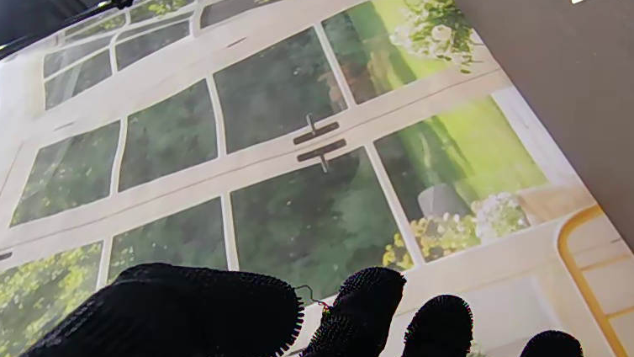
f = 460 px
In this photo, of the spot at pixel column 190, row 34 and the spot at pixel column 538, row 57, the one closer to the camera is the spot at pixel column 538, row 57.
Measured in 3D, the distance from the spot at pixel column 426, row 269 to the spot at pixel column 108, row 253 is 43.6 cm.
The distance from the spot at pixel column 631, row 208 to the spot at pixel column 20, row 173 is 89.5 cm.
Of the spot at pixel column 144, row 162 and the spot at pixel column 631, row 208, the lower depth value goes to the spot at pixel column 631, row 208.
The estimated depth of the spot at pixel column 426, row 269 from the camera is 49.0 cm.
The distance separating the spot at pixel column 538, row 57 and the spot at pixel column 190, row 34 is roughly 66.4 cm.
